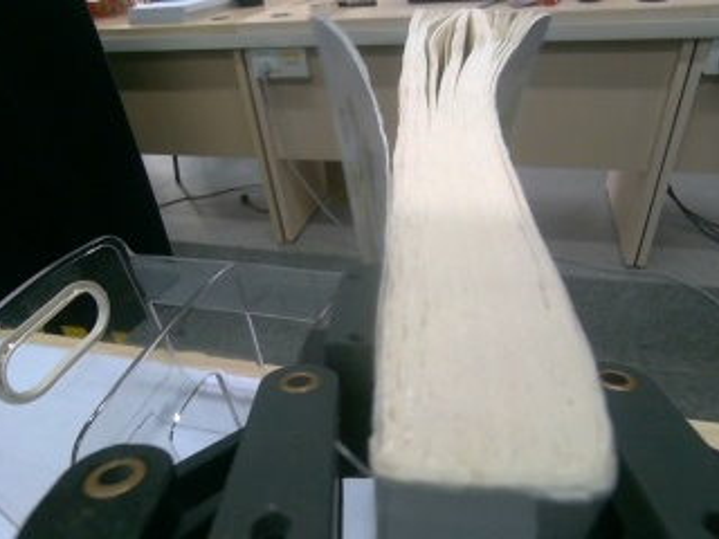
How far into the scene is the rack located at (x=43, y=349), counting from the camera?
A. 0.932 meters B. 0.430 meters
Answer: B
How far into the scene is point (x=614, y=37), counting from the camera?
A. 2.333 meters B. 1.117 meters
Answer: B
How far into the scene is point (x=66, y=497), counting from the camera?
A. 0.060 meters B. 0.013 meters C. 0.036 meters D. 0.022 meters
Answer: A
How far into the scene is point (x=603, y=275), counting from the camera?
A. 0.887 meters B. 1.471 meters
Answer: B
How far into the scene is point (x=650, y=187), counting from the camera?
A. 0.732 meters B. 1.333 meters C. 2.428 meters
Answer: B
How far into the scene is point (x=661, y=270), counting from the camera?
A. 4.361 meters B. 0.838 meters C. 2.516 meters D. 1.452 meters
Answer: D
